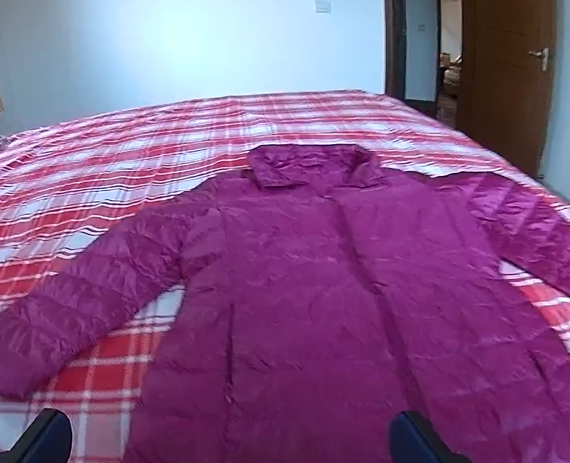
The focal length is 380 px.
Input: Checking: how far is the surface at column 385, row 141 from the long magenta quilted jacket at column 318, row 309? Answer in centimetres.
Output: I get 67.3 cm.
Input: For this image, is the long magenta quilted jacket at column 318, row 309 less than 27 cm away from the camera? Yes or no?
Output: no
Input: The surface at column 401, row 135 is how far from the camera? Answer in centimetres.
Output: About 97.9 cm.
Input: the surface at column 169, row 331 or the surface at column 385, row 141 nearer to camera
Output: That would be the surface at column 169, row 331.
Input: For this image, determine the depth of the surface at column 303, row 442. Answer in centimetres.
Output: The camera is 24.4 cm from the surface at column 303, row 442.
Input: Give the depth of the surface at column 328, row 179 relative to the camera. Answer in centimetres.
Output: 65.7 cm from the camera.
Input: Quick one: the surface at column 322, row 64 nearer the lens than the surface at column 444, row 156? Yes or no?
Output: no
Input: what is distance between the surface at column 401, row 135 and the surface at column 303, row 442
Answer in centimetres.
Output: Best guess: 89.3 cm.
